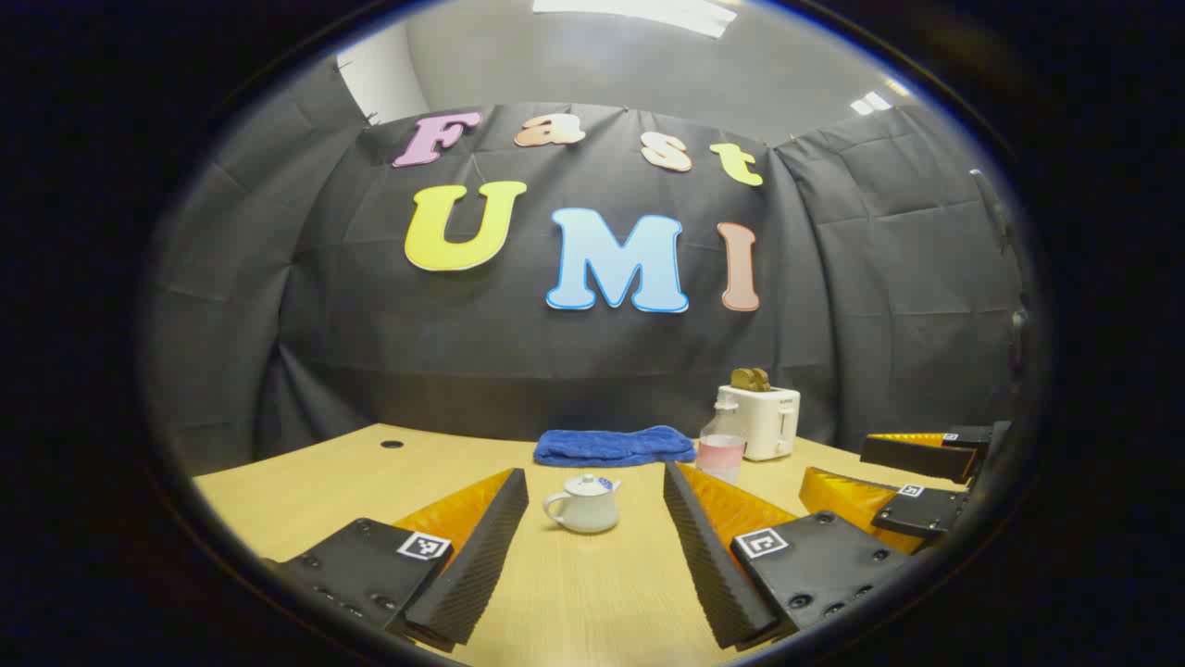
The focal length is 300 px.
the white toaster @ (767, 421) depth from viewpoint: 51 cm
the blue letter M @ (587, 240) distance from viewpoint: 76 cm
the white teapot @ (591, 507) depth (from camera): 30 cm
